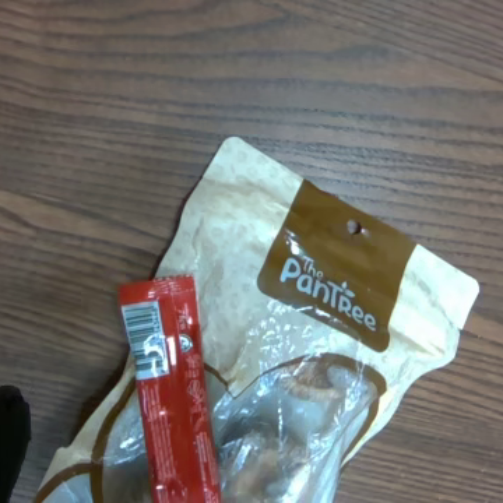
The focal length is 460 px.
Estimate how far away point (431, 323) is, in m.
0.228
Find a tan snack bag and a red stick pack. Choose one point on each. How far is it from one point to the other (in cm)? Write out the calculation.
Tan snack bag: pixel (336, 305), depth ~ 20.7 cm
Red stick pack: pixel (158, 302), depth ~ 19.9 cm
Gap in the image plane ~ 7.9 cm
Depth gap = 20.7 - 19.9 = 0.8 cm
Distance = sqrt(gap in the image plane**2 + depth gap**2) = sqrt(7.9**2 + 0.8**2) = 7.9 cm
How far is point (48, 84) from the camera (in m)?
0.211
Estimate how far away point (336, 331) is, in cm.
20.5
